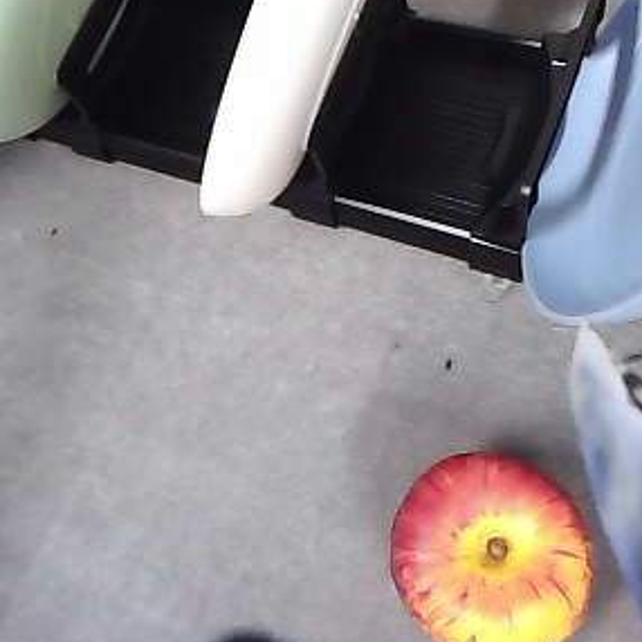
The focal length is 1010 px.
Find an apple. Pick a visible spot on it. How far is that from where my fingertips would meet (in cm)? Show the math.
Where the fingertips would meet: pixel (232, 378), depth ~ 13.4 cm
Apple: pixel (492, 557), depth ~ 34.4 cm
Forward = object depth - fingertip depth = 34.4 - 13.4 = 21.0 cm
Right of the fingertips ~ 8.8 cm
Down from the fingertips ~ 10.1 cm
Total distance = sqrt(forward**2 + right**2 + down**2) = sqrt(21.0**2 + 8.8**2 + 10.1**2) = 24.9 cm
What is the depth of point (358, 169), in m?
0.484
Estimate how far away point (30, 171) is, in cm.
55.3
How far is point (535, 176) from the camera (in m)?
0.369
